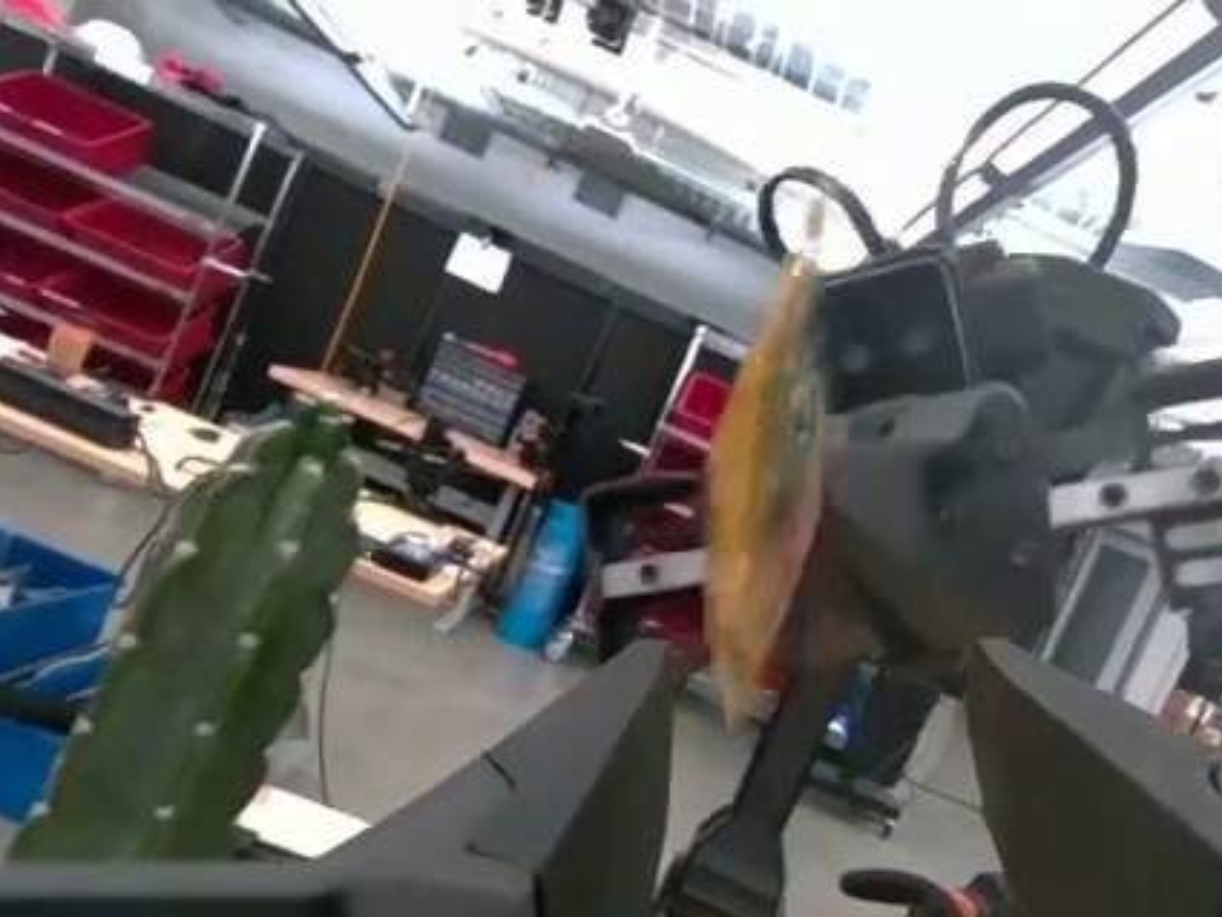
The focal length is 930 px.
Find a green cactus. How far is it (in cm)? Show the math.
Pixel: (231, 622)
Edge pixels: (128, 615), (299, 697)
Size in pixels = sqrt((299 - 128)^2 + (697 - 615)^2) = 190 px
True size ≈ 6.1 cm
Depth = focal length * true size / size in pixels = 930 * 6.1 / 190 = 29.9 cm
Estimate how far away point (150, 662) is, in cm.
29.2
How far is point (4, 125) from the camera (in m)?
4.01
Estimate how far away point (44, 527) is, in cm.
298.4
